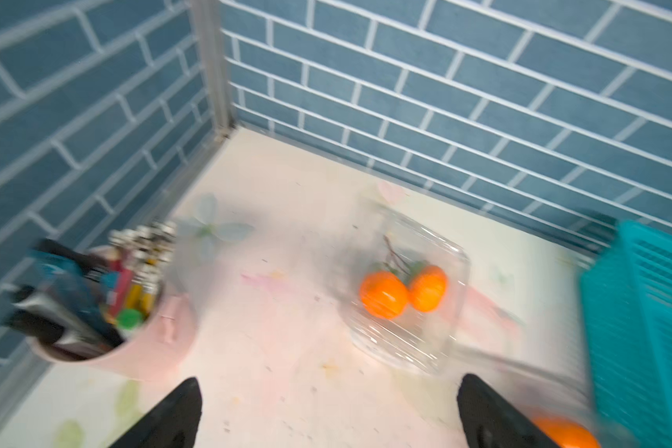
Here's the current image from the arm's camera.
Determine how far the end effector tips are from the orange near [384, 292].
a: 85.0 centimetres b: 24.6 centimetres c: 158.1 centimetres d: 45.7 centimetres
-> b: 24.6 centimetres
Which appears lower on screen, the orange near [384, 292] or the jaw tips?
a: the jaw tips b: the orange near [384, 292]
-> a: the jaw tips
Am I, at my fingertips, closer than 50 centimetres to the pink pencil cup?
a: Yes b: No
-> a: Yes
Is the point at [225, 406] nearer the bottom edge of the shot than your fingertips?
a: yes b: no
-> a: yes
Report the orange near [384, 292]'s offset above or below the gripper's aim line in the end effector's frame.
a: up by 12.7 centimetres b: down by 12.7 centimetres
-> b: down by 12.7 centimetres
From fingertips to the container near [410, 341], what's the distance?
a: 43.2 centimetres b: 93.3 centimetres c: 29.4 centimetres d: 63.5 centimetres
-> c: 29.4 centimetres
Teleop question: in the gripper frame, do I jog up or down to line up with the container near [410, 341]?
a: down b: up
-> a: down
